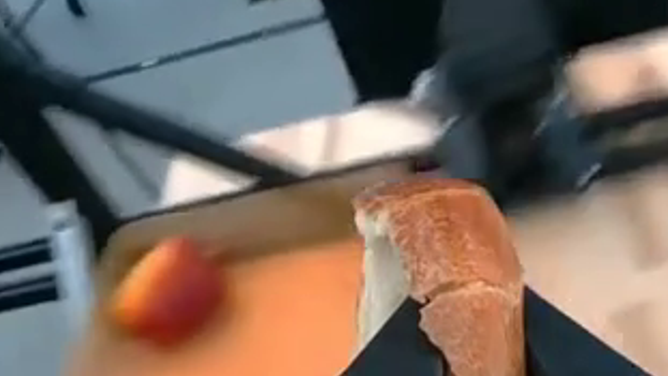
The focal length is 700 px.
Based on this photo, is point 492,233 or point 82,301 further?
point 82,301

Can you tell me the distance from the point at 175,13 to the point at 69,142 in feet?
8.517

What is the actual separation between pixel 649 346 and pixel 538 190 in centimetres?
16.2

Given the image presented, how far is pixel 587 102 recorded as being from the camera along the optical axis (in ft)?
2.108

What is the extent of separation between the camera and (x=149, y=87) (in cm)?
262.5

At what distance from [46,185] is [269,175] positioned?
17.5cm

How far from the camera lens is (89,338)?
53.4cm

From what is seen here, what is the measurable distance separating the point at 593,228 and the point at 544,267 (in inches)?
2.11

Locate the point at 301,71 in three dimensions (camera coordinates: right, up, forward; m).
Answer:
(-0.100, 0.391, 2.385)

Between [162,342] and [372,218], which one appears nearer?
[372,218]

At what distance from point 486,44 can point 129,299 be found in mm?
333

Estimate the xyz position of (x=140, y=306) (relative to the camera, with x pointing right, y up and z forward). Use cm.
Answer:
(-14.6, -9.1, 55.5)

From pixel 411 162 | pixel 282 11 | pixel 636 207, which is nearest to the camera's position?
pixel 636 207

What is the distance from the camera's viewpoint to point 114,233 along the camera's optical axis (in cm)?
61.6

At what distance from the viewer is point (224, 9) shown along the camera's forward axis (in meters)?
2.911

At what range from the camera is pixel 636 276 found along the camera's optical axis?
0.492m

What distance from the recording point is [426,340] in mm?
83

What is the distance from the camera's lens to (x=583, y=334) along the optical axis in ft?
0.274

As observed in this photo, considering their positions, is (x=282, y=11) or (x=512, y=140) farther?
(x=282, y=11)

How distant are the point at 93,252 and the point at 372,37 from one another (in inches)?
22.74

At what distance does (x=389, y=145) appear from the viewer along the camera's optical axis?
691 millimetres

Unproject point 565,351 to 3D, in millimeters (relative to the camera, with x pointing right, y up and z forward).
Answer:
(27, -19, 79)

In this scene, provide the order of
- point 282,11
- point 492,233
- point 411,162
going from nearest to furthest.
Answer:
point 492,233 → point 411,162 → point 282,11
